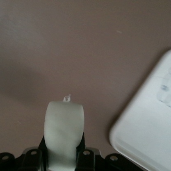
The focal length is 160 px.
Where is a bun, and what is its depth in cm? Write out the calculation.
Location: (63, 135)
Edges: (43, 133), (82, 136)
Size in the image = sqrt((82 - 43)^2 + (136 - 133)^2) = 39 px
Physical size: about 3.4 cm
Distance = focal length * physical size / size in the image = 160 * 3.4 / 39 = 13.9 cm
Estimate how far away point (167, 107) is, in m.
0.295
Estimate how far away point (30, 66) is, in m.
0.284
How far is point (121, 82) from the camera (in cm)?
29.2
